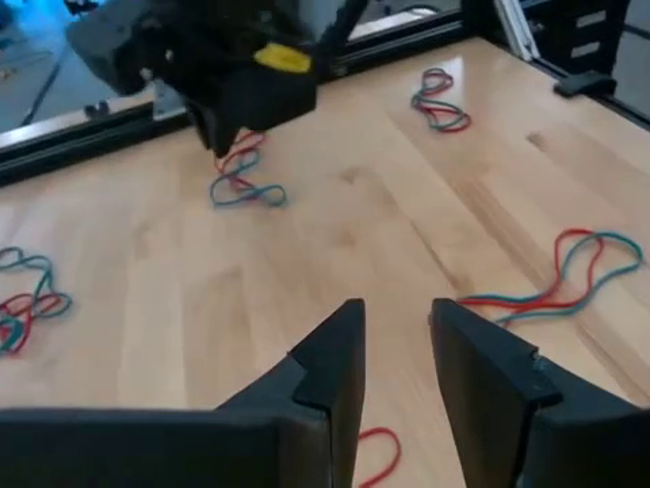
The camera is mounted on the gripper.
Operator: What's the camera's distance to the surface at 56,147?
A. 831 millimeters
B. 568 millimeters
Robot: B.
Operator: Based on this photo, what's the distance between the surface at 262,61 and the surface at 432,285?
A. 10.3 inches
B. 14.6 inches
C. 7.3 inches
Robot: C.
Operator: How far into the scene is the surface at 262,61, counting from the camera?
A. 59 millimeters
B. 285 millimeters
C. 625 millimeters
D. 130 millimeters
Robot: B.
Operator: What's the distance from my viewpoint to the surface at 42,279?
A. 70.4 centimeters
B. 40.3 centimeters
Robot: B.
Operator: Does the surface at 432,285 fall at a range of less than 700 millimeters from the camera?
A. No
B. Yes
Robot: B.
